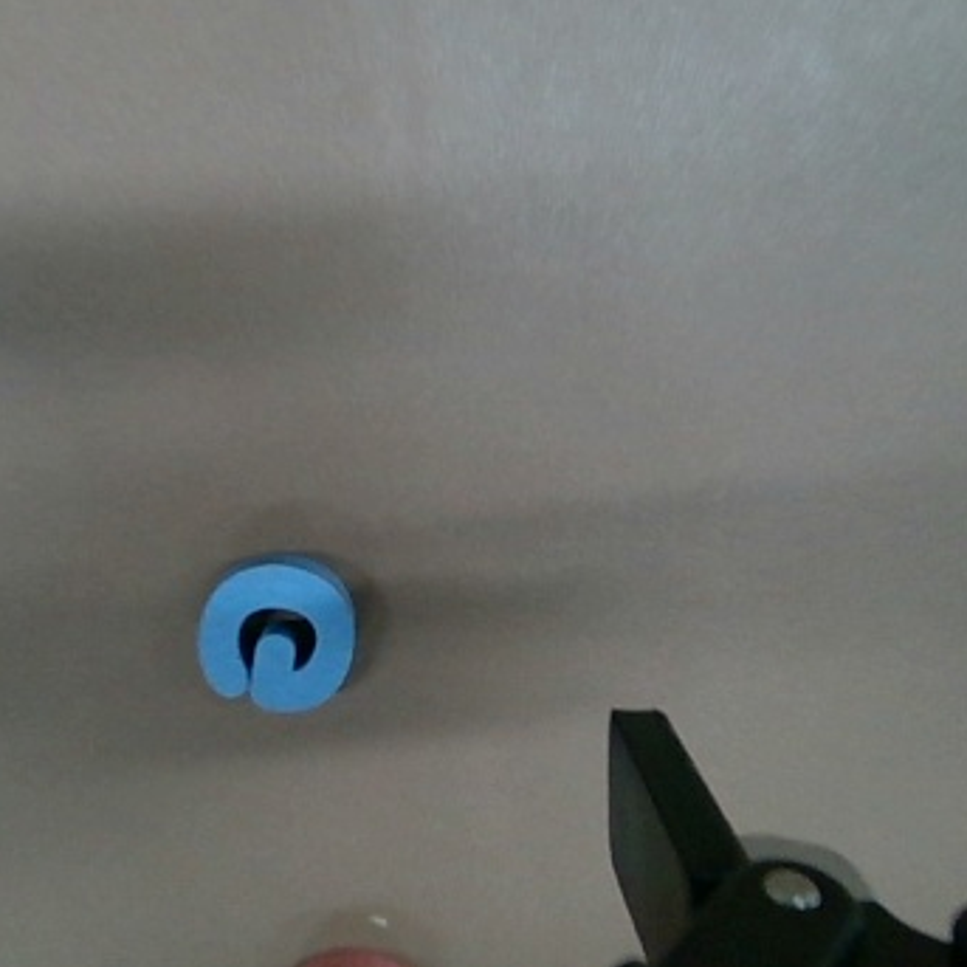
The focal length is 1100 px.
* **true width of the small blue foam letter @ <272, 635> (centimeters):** 3.1
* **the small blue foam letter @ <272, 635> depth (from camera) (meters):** 0.215
